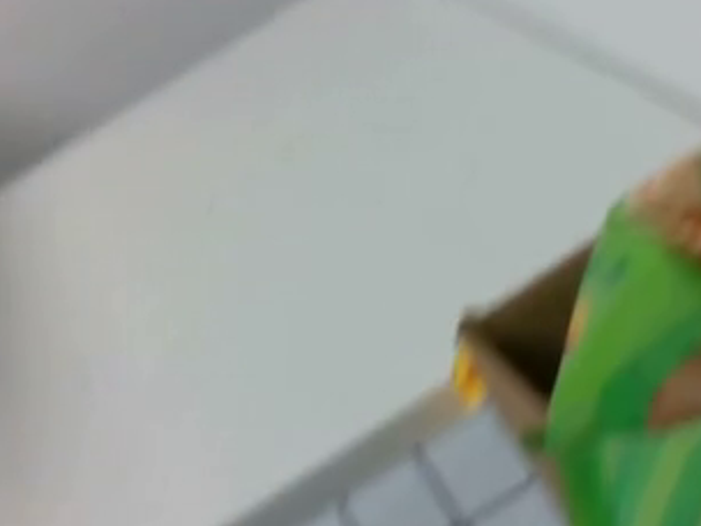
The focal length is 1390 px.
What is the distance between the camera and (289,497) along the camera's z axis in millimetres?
637

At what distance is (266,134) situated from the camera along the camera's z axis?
0.956m

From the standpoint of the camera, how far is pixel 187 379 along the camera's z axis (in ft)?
2.490

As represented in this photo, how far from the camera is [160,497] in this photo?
0.685 meters

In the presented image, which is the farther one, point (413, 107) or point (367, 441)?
point (413, 107)

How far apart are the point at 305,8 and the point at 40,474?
47.7cm

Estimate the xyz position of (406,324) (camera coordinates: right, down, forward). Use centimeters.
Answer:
(2.8, 3.0, 69.5)

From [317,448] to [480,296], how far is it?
0.363 feet

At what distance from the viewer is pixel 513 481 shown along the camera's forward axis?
55.9 cm

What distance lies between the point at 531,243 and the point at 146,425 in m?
0.225

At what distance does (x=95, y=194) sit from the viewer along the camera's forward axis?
1023mm

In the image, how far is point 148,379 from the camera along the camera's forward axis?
781 millimetres

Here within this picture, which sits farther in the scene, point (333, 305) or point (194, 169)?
point (194, 169)

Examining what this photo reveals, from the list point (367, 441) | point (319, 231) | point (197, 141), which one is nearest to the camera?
point (367, 441)

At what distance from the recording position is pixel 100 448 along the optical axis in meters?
0.747

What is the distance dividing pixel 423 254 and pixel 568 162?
91mm

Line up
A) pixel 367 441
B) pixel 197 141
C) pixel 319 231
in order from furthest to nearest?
pixel 197 141 → pixel 319 231 → pixel 367 441

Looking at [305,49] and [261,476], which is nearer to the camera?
[261,476]

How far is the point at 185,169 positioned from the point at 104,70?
0.822ft

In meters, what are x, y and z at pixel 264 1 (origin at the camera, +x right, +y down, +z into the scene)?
(-0.073, -0.221, 1.210)

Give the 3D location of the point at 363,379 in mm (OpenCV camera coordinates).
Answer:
(6, 56, 676)

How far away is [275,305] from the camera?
77.3 cm

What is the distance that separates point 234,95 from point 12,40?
0.745ft
